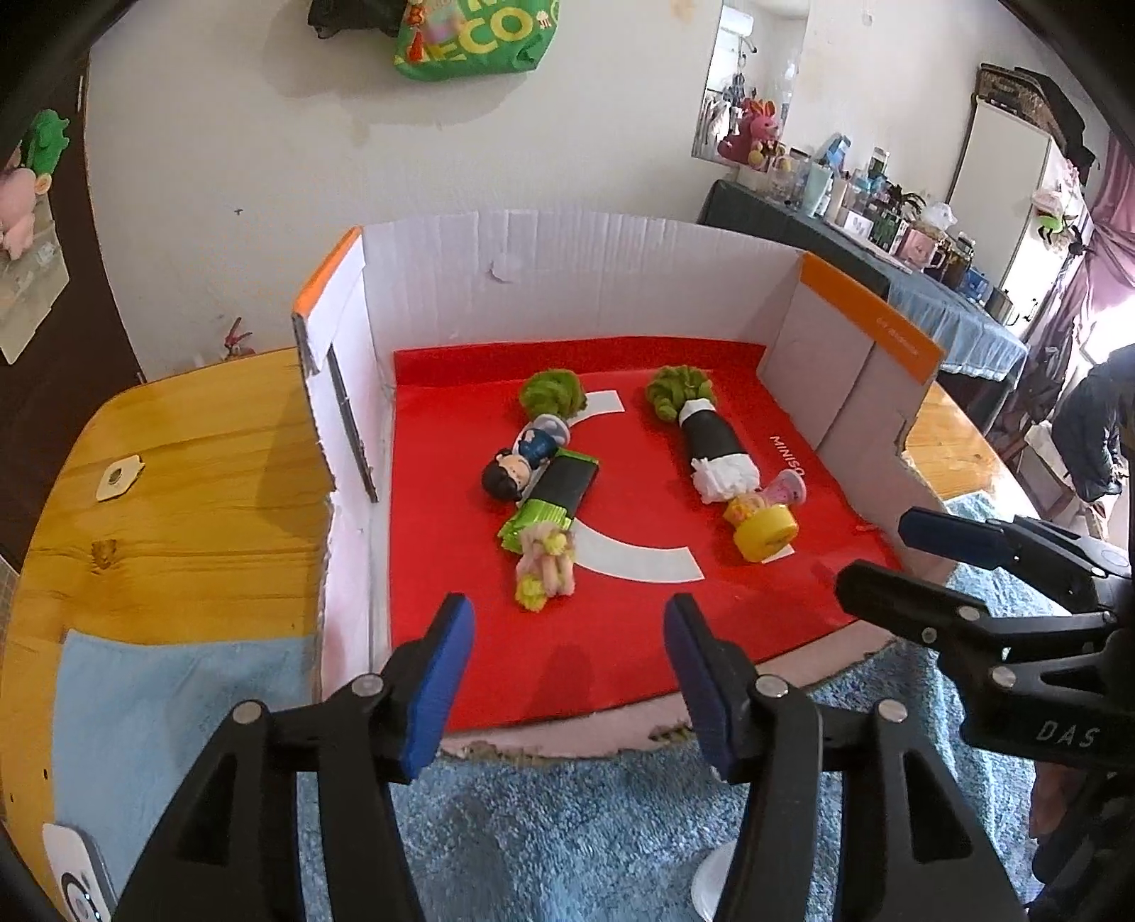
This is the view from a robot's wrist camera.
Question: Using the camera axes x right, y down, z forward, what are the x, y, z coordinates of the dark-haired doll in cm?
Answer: (-2.6, -0.9, 19.1)

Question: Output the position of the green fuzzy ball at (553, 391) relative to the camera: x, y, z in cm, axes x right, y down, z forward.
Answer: (-0.8, -5.2, 22.3)

